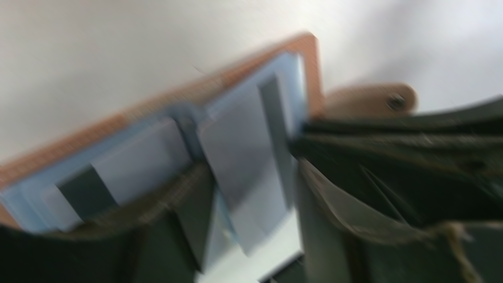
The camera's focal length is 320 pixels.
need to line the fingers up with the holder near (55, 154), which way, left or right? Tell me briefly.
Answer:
left
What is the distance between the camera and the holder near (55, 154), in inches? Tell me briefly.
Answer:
4.5 inches.
